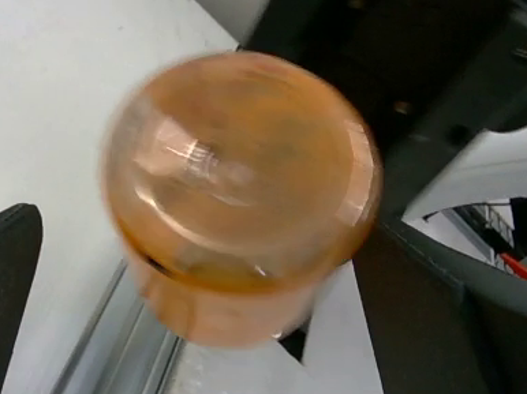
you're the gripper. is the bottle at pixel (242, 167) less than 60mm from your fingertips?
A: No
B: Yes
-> B
